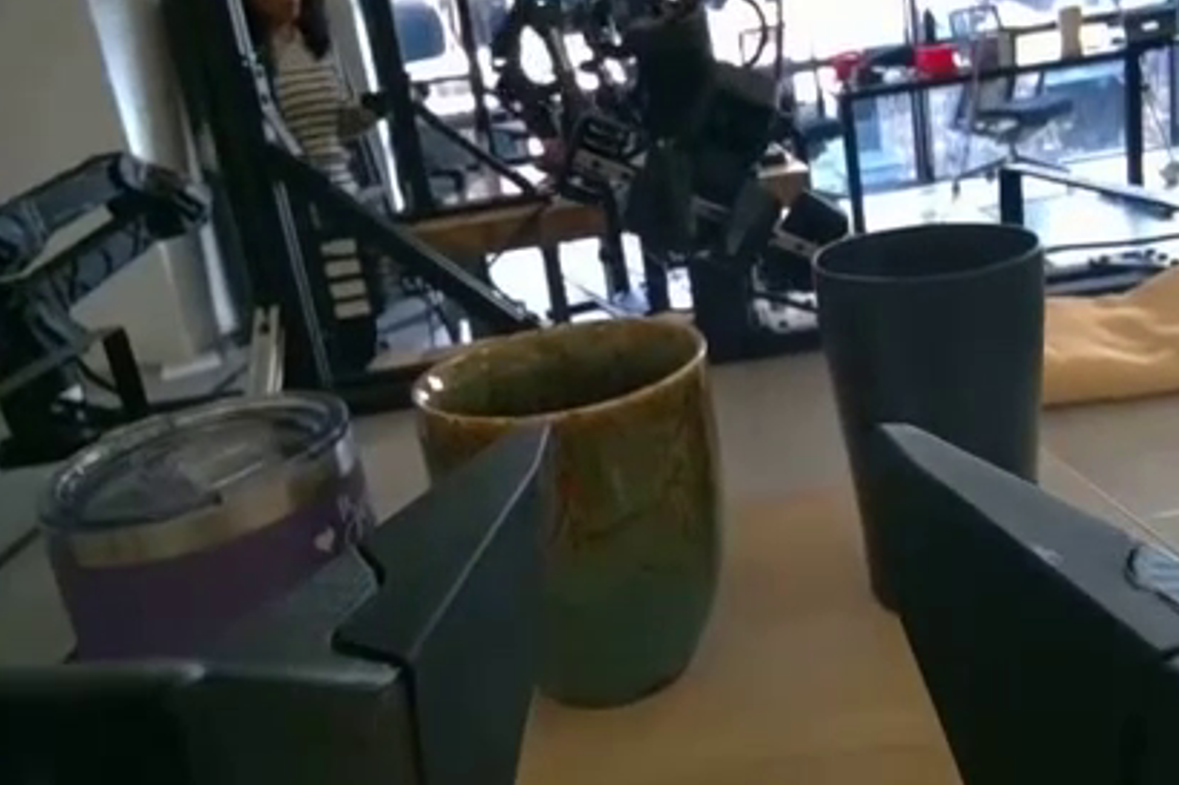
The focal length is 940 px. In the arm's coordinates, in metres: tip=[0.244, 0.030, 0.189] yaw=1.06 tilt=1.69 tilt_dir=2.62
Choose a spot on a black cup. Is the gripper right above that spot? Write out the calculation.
Black cup: pixel (930, 291)
Where the gripper would land: below the picture
Offset right in the picture ≈ 0.072 m
Offset up in the picture ≈ 0.186 m
Picture right, in the arm's axes = (cos(yaw), sin(yaw)) = (cos(1.06), sin(1.06)) = (0.489, 0.872)
Picture up, in the arm's axes = (-sin(yaw), cos(yaw)) = (-0.872, 0.489)
Move = offset right * picture right + offset up * picture up = 0.072 * (0.489, 0.872) + 0.186 * (-0.872, 0.489) = (-0.127, 0.154) m
Target = tip + move = (0.244, 0.030) + (-0.127, 0.154) = (0.117, 0.184) m
Length of the move = sqrt((-0.127)^2 + 0.154^2) = 0.200 m
Lined up (within 0.02 m)? 0.200 >= 0.02, so no
